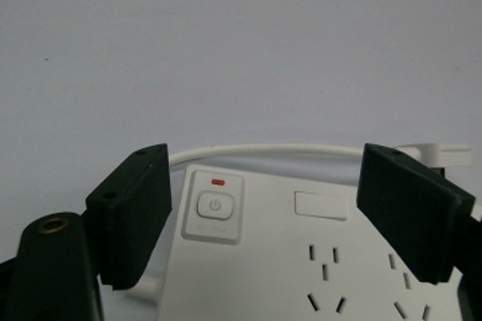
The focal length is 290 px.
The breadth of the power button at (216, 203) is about 0.017 metres.
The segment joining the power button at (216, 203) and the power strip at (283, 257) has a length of 0.043 metres.
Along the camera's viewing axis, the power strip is 0.144 metres out.
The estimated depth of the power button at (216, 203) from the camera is 0.151 metres.
